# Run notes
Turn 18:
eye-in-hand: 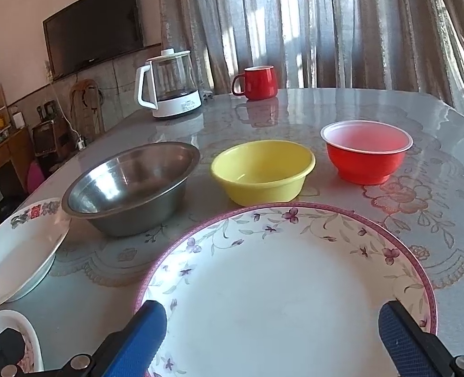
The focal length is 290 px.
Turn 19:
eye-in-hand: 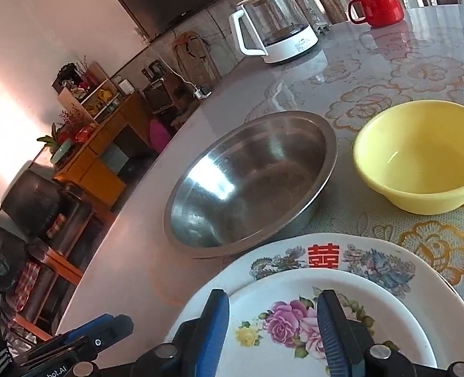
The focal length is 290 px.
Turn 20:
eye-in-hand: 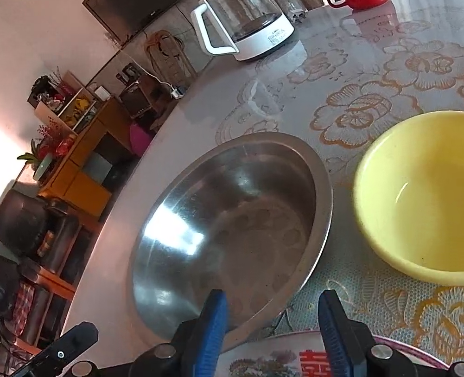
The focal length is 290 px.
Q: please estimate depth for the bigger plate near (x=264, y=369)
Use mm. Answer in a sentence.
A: The estimated depth of the bigger plate near (x=264, y=369) from the camera is 119 mm.
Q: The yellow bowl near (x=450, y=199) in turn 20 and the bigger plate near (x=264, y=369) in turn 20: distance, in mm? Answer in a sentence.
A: The estimated distance from the bigger plate near (x=264, y=369) in turn 20 to the yellow bowl near (x=450, y=199) in turn 20 is 152 mm.
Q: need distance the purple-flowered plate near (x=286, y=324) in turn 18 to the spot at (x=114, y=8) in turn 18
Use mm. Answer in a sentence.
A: A string stretched from the purple-flowered plate near (x=286, y=324) in turn 18 to the spot at (x=114, y=8) in turn 18 would measure 2314 mm.
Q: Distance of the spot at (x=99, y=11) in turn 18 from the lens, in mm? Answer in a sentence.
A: The depth of the spot at (x=99, y=11) in turn 18 is 1724 mm.
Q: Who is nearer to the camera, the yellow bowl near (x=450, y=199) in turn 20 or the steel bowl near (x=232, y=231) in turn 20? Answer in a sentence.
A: In the depth comparison of the yellow bowl near (x=450, y=199) in turn 20 and the steel bowl near (x=232, y=231) in turn 20, the closer one is the yellow bowl.
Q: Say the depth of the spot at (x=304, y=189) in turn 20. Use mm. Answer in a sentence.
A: The spot at (x=304, y=189) in turn 20 appears at a camera distance of 187 mm.
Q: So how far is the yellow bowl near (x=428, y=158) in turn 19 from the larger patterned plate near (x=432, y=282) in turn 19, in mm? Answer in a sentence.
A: Measured in 3D, the distance from the yellow bowl near (x=428, y=158) in turn 19 to the larger patterned plate near (x=432, y=282) in turn 19 is 137 mm.
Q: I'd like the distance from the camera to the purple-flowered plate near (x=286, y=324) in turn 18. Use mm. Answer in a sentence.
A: The distance from the camera to the purple-flowered plate near (x=286, y=324) in turn 18 is 179 mm.
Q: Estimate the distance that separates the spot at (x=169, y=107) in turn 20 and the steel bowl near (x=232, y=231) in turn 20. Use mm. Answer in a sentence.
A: Between the spot at (x=169, y=107) in turn 20 and the steel bowl near (x=232, y=231) in turn 20, the distance is 2099 mm.
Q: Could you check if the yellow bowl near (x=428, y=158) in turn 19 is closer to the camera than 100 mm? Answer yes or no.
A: no
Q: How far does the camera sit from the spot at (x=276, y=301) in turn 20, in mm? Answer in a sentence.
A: From where the picture was taken, the spot at (x=276, y=301) in turn 20 is about 126 mm away.
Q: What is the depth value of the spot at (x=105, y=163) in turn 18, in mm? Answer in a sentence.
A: Seen from the camera, the spot at (x=105, y=163) in turn 18 lies at a depth of 371 mm.
